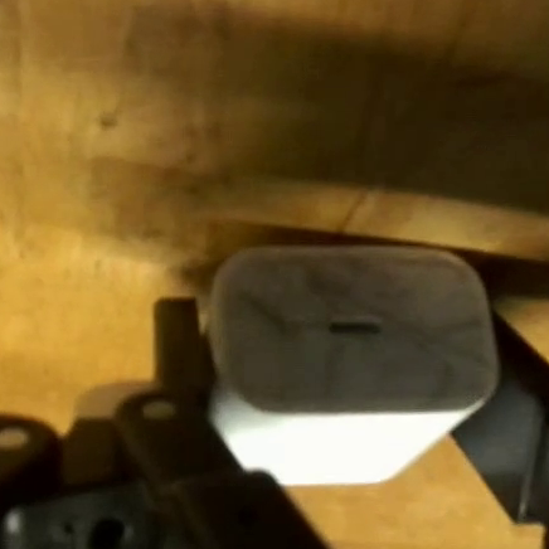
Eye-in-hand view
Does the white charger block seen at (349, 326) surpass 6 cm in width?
no
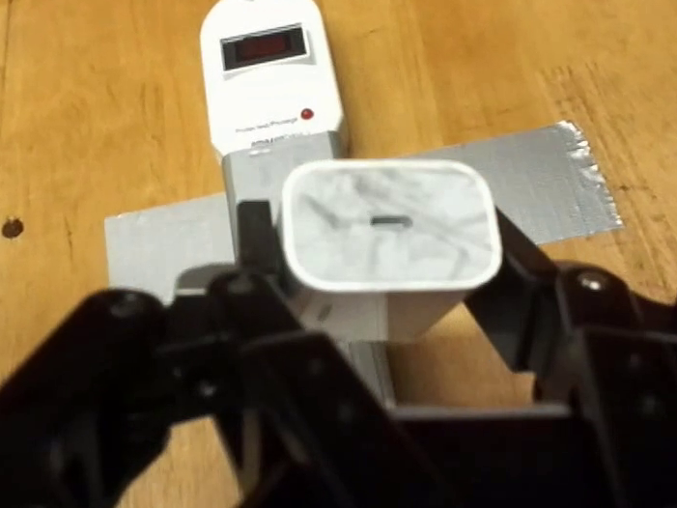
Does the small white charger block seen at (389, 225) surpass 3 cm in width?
yes
